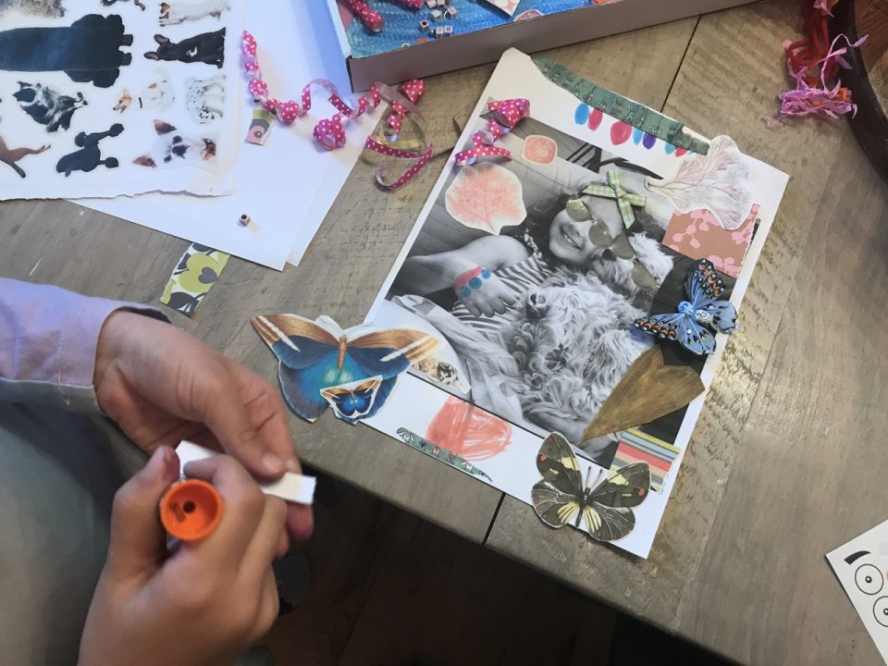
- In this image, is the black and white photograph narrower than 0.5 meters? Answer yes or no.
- Yes
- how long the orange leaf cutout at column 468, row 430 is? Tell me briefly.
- close to 0.055 meters
